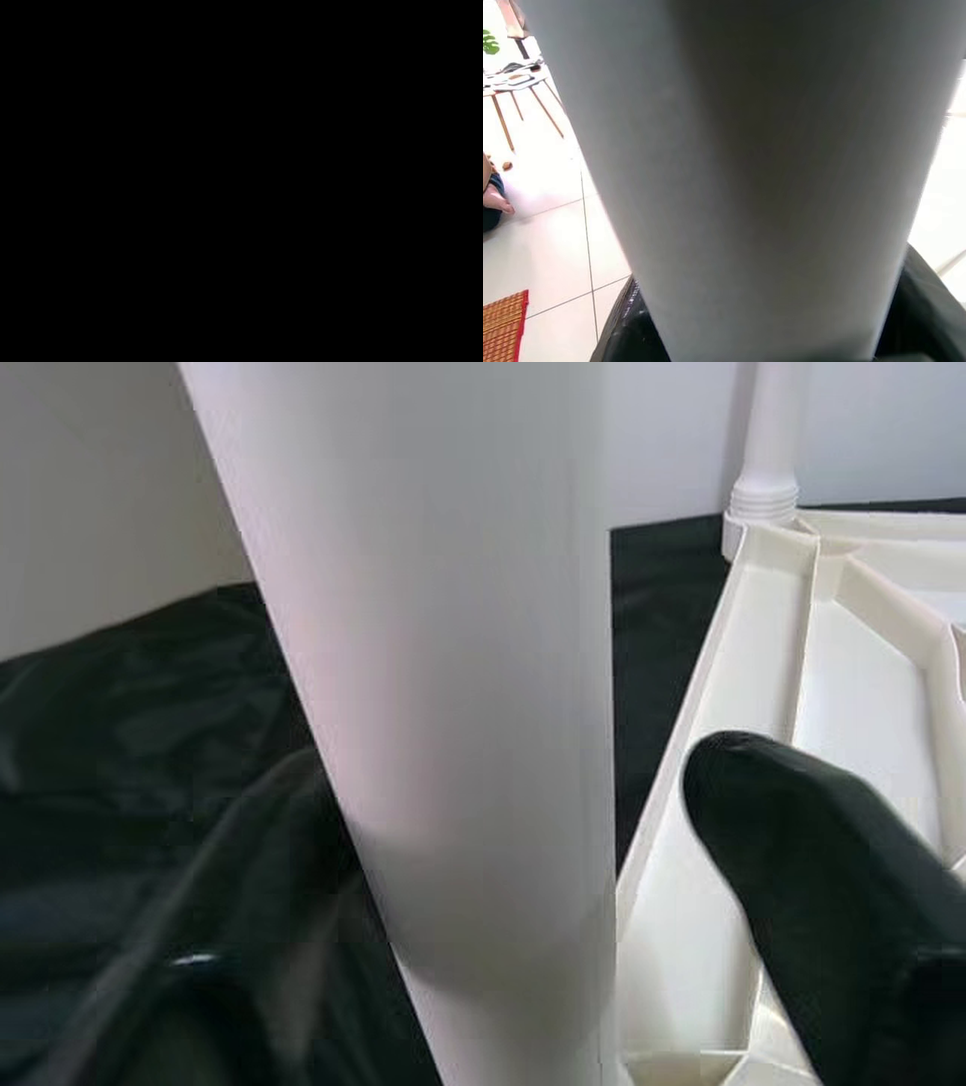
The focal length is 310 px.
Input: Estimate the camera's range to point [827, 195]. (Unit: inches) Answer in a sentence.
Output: It's 1.8 inches away.
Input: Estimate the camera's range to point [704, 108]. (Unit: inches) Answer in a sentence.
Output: It's 1.6 inches away.
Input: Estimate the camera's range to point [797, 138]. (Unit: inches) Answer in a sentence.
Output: It's 1.7 inches away.
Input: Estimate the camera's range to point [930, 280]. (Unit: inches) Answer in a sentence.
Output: It's 2.4 inches away.
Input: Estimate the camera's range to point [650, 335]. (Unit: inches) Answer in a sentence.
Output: It's 2.5 inches away.
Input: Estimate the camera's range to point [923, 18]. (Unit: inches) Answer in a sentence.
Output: It's 1.6 inches away.
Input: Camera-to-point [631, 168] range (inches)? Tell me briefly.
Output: Roughly 1.9 inches.
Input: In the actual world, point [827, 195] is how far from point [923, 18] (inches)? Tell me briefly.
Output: About 1.0 inches apart.
